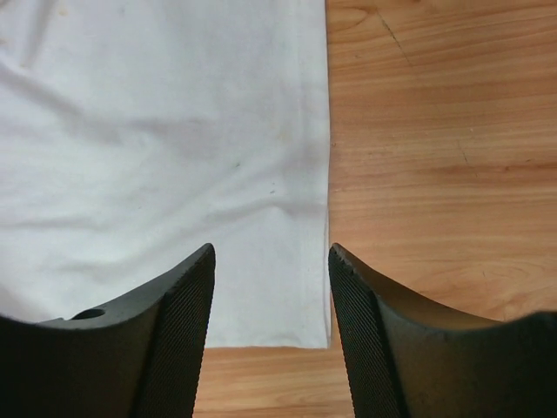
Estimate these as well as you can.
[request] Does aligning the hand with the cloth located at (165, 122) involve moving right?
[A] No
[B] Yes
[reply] [A]
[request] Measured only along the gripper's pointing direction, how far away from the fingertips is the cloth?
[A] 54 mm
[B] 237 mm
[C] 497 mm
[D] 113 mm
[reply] [D]
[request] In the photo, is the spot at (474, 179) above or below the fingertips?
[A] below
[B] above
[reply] [B]
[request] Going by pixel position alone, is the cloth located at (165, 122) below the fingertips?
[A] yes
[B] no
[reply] [B]
